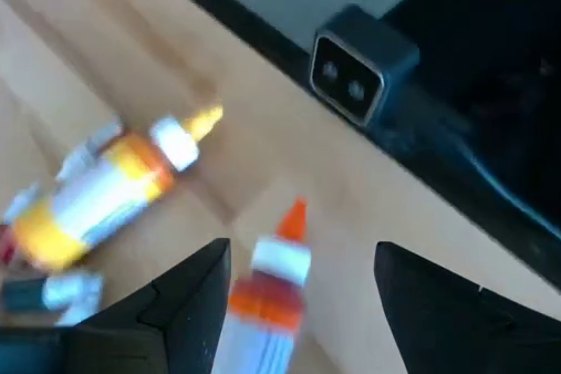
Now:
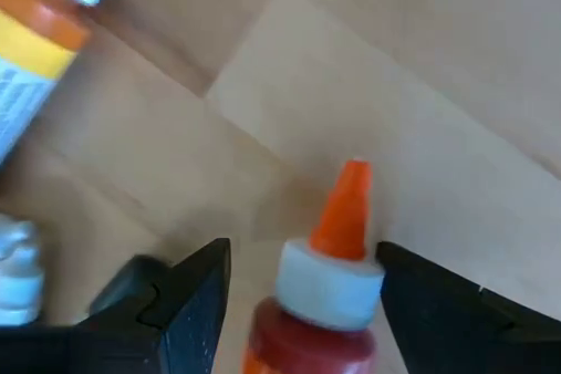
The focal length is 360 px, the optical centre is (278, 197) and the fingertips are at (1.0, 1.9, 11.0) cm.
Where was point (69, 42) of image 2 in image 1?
[162, 186]
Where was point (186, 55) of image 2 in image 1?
[223, 202]
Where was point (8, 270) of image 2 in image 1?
[79, 308]
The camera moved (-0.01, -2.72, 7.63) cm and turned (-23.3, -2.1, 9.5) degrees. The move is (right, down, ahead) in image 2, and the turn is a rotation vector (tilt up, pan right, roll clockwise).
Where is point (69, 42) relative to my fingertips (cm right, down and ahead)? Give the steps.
Match in image 1: (162, 186)
Lens distortion: small
Corrected for the turn = (162, 186) rotated by (23.3, 2.1, -9.5) degrees = (154, 52)
Disparity in x = 154 - 69 = 85 px
Pixels from centre = 154 - 278 = -124 px
Depth = (focal length * move right - pixels from centre * move ahead) / disparity = (360 * (-0.01) - (-124) * 7.63) / 85 = (-3.6 - (-946.12)) / 85 = 942.52 / 85 = 11.1 cm
Right of the camera = (x - centre x) * depth / focal length = (69 - 278) * 11.1 / 360 = -6.4 cm
Down from the camera = (y - centre y) * depth / focal length = (42 - 197) * 11.1 / 360 = -4.8 cm
From the fingertips = (right, down, depth) - fingertips = (-6.4, -4.8, 11.1) - (1.0, 1.9, 11.0) = (-7.4, -6.7, 0.1) cm
Would the fingertips close on that exact spot? no
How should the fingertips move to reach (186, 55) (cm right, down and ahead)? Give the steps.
Match in image 1: (223, 202)
Lens distortion: small
Corrected for the turn = (223, 202) rotated by (23.3, 2.1, -9.5) degrees = (222, 58)
Disparity in x = 222 - 186 = 36 px
Pixels from centre = 222 - 278 = -56 px
Depth = (focal length * move right - pixels from centre * move ahead) / disparity = (360 * (-0.01) - (-56) * 7.63) / 36 = (-3.6 - (-427.28)) / 36 = 423.68 / 36 = 11.8 cm
Right of the camera = (x - centre x) * depth / focal length = (186 - 278) * 11.8 / 360 = -3.0 cm
Down from the camera = (y - centre y) * depth / focal length = (55 - 197) * 11.8 / 360 = -4.7 cm
From the fingertips = (right, down, depth) - fingertips = (-3.0, -4.7, 11.8) - (1.0, 1.9, 11.0) = (-4.0, -6.6, 0.8) cm
Would the fingertips close on that exact spot? no
